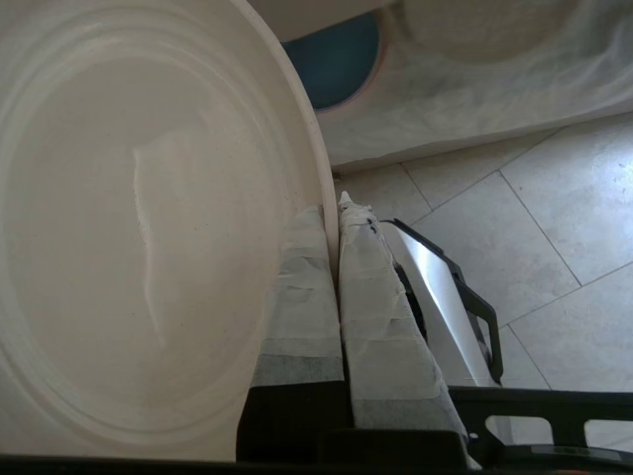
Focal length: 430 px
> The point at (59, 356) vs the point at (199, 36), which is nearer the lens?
The point at (199, 36).
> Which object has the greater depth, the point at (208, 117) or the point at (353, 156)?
The point at (353, 156).
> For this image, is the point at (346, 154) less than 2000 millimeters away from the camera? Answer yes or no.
Yes.
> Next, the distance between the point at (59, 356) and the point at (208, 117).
About 128 millimeters.
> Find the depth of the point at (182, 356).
About 183 millimeters.
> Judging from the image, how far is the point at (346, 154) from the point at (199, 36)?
About 665 millimeters.
